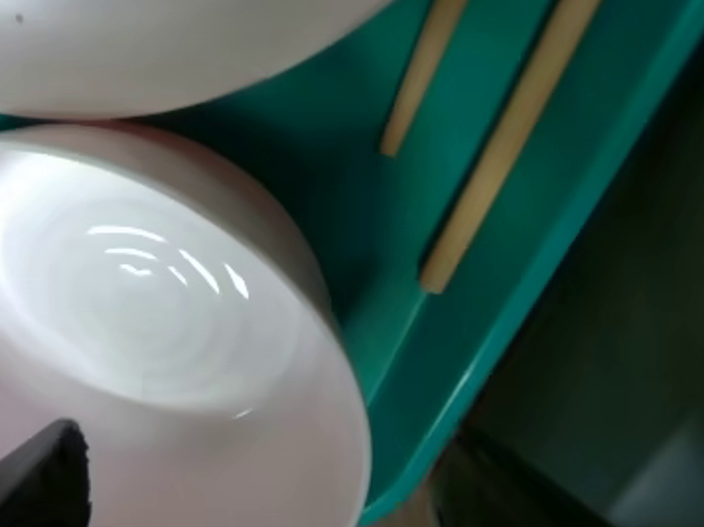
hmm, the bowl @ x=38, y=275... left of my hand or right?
left
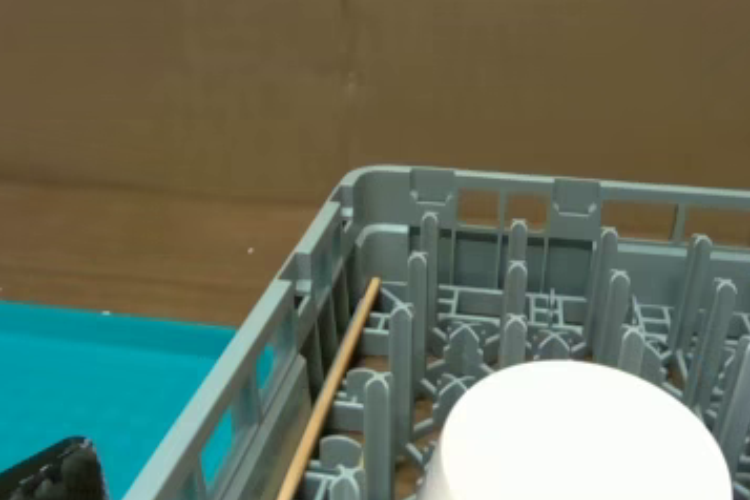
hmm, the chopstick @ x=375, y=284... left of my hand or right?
left
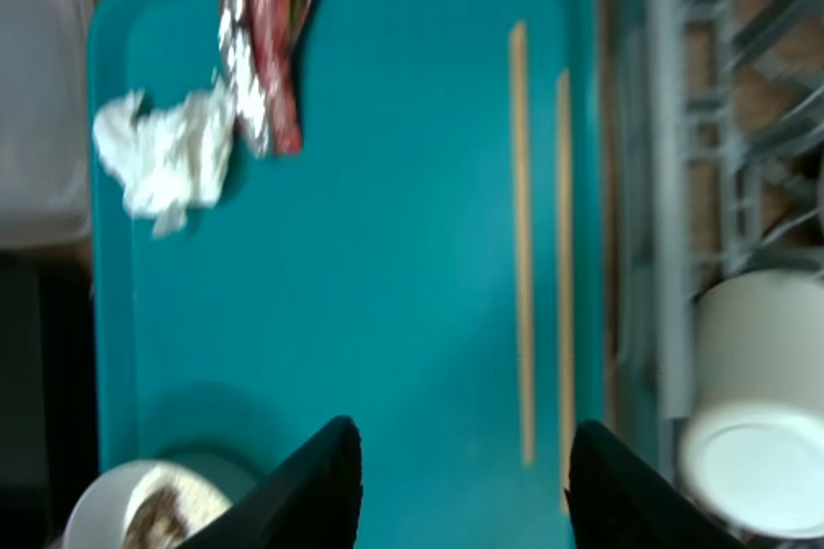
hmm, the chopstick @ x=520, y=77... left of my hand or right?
right
